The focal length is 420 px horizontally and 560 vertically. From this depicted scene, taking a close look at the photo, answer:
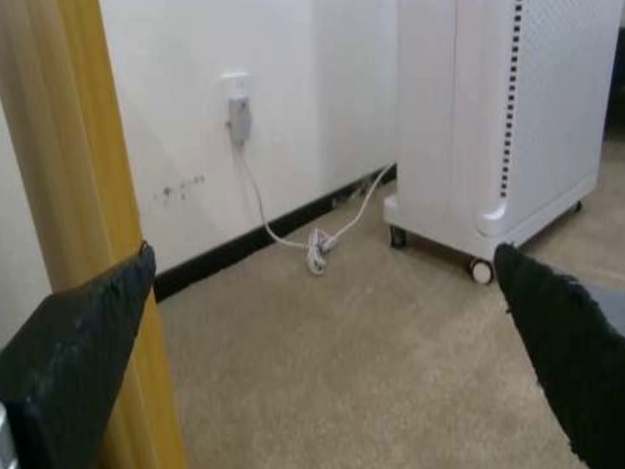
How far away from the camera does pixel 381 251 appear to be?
1.213 m

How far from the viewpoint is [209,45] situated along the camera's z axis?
1034 mm

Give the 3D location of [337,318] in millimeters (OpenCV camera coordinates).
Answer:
(56, 146, 962)

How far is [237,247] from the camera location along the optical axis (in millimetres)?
1180

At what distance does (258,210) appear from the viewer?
1202 mm

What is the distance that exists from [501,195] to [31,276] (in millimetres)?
1013

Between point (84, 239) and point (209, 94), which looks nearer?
point (84, 239)

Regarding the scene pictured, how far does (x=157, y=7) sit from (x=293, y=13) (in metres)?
0.390

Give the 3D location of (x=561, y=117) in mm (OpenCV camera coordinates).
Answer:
(619, -217, 1075)

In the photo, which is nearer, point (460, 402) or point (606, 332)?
point (606, 332)

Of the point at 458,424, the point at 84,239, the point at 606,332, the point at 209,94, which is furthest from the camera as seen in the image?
the point at 209,94

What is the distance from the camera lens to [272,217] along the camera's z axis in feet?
4.056

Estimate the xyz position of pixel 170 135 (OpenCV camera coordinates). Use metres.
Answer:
(-0.347, -0.181, 1.007)

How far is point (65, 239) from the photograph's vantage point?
41.2 cm

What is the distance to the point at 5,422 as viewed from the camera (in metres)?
0.072

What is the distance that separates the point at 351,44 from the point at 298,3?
229 mm

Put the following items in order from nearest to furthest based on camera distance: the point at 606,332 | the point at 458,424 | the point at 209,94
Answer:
the point at 606,332, the point at 458,424, the point at 209,94

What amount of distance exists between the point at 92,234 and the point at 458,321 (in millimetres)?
801

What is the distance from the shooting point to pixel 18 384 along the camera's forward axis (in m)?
0.076

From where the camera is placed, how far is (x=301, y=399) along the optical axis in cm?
76.4

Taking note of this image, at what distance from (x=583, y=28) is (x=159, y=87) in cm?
102.2

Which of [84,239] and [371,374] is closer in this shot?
[84,239]

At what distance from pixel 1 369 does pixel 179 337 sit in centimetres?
88.4
